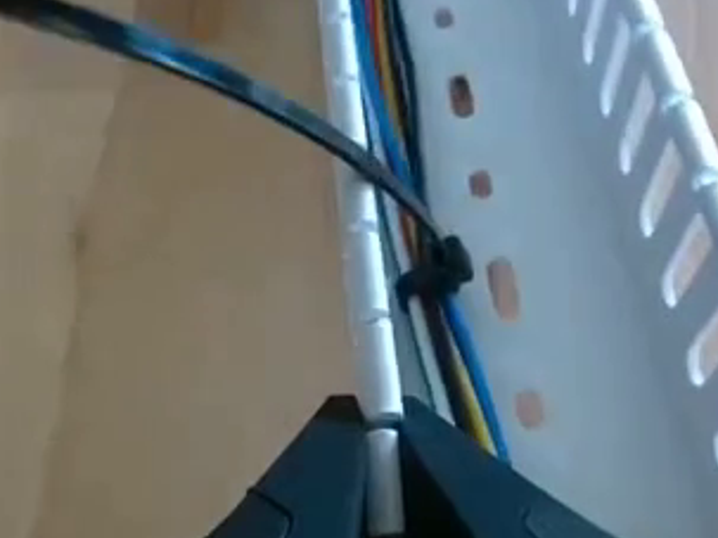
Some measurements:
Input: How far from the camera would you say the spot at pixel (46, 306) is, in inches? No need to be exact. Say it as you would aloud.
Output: Seven inches
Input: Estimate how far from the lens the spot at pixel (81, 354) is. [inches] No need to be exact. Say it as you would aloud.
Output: Seven inches
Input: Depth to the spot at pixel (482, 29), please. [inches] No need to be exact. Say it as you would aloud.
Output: Seven inches
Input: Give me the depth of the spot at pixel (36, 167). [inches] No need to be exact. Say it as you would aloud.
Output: Eight inches
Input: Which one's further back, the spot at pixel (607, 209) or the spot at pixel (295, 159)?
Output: The spot at pixel (295, 159)
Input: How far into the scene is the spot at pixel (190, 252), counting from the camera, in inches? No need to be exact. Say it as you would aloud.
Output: Seven inches
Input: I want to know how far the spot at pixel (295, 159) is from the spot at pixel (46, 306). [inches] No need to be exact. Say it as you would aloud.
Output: Three inches
